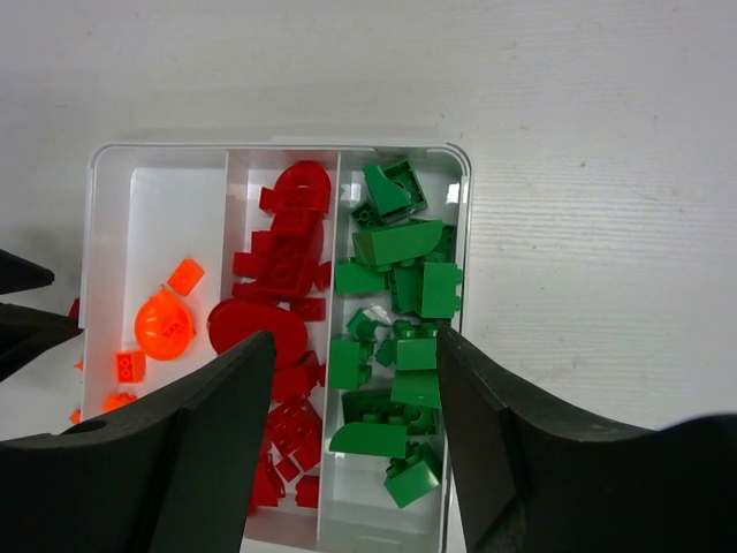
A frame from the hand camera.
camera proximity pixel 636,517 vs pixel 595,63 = pixel 636,517
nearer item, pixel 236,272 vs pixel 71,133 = pixel 236,272
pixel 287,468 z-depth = 32 centimetres
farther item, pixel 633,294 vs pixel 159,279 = pixel 159,279
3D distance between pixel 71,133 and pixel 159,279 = 15 centimetres
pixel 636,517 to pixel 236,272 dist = 31 centimetres
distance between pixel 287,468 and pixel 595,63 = 35 centimetres
